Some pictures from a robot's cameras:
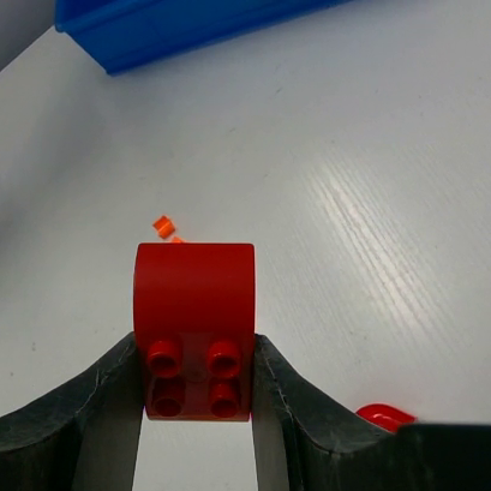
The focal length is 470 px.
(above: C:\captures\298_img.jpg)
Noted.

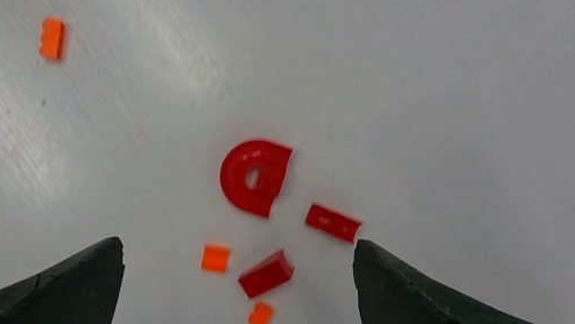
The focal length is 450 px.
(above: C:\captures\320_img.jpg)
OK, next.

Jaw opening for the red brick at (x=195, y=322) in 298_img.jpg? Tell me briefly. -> It's about 1.2 inches across.
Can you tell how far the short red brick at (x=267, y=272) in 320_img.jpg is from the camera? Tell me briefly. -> 11.4 inches from the camera.
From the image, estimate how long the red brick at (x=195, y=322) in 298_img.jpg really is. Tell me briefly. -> That's around 2.0 inches.
